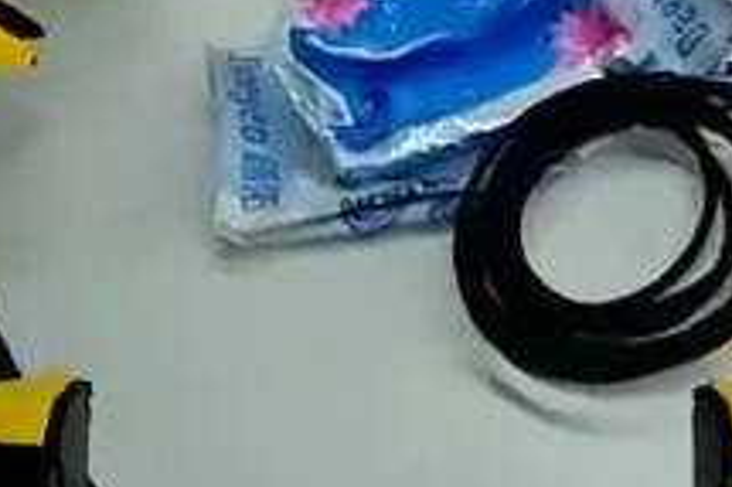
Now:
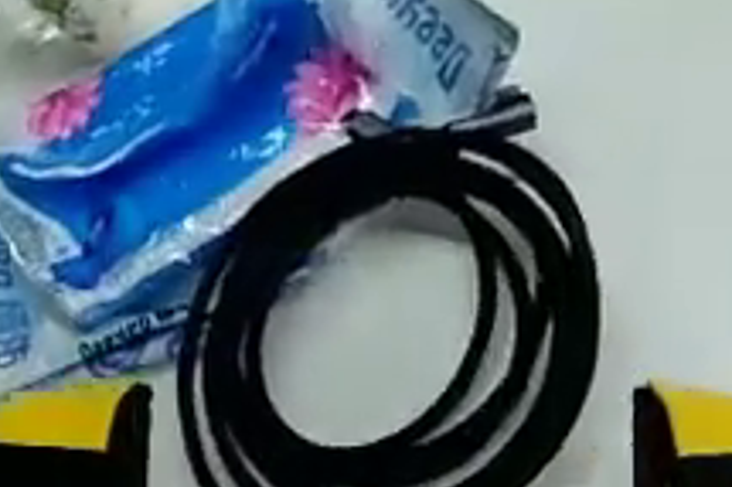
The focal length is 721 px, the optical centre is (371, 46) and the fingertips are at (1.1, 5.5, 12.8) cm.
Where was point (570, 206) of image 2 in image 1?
out of view
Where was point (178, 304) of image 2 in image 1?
[444, 178]
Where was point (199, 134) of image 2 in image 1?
[470, 48]
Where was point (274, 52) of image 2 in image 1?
out of view
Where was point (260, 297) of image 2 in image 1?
[521, 183]
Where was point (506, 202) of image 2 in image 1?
out of view
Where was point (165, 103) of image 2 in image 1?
[449, 17]
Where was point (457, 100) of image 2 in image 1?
[693, 64]
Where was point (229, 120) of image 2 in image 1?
[497, 43]
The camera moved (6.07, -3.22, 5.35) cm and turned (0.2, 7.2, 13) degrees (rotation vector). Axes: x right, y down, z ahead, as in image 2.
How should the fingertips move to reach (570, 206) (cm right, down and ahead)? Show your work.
In image 1: out of view, so can't triangulate
Depth by eye ≈ 15.5 cm
Right of the camera ≈ 4.5 cm
Down from the camera ≈ 3.6 cm
Offset = (right, down, depth) - fingertips = (4.5, 3.6, 15.5) - (1.1, 5.5, 12.8) = (3.4, -1.9, 2.7) cm
Would closing now pinch that exact spot? no
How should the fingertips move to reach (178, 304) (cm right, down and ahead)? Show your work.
In image 1: (444, 178)
Lens distortion: too large to triangulate
Depth by eye ≈ 20.3 cm
Right of the camera ≈ -5.9 cm
Down from the camera ≈ 7.8 cm
Offset = (right, down, depth) - fingertips = (-5.9, 7.8, 20.3) - (1.1, 5.5, 12.8) = (-7.0, 2.3, 7.5) cm
Would closing now pinch that exact spot? no
